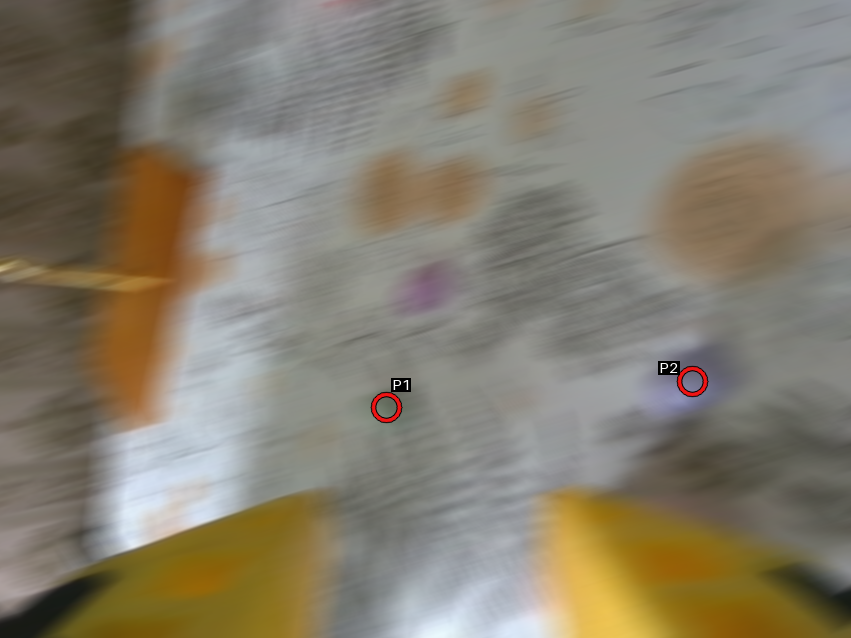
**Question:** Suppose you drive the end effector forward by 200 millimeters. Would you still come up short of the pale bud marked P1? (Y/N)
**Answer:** N

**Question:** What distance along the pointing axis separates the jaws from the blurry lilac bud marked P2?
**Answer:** about 50 millimeters

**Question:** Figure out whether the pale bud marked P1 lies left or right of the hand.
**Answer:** left

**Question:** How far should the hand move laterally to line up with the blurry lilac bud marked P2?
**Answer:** right by 71 millimeters

